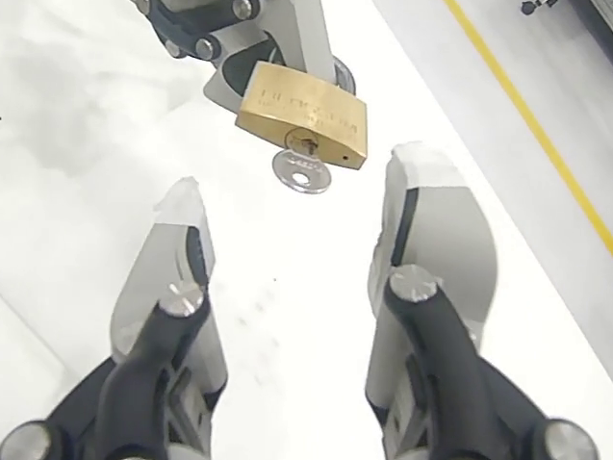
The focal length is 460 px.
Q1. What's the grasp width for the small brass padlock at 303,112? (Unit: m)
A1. Something like 0.028 m.

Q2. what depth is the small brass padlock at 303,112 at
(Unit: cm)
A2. Its depth is about 15.7 cm.

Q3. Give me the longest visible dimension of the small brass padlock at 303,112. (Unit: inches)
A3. Approximately 1.8 in.

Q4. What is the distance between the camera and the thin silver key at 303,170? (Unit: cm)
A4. 16.9 cm or so.

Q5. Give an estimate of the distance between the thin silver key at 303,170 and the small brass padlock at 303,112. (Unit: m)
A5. About 0.023 m, straight-line.

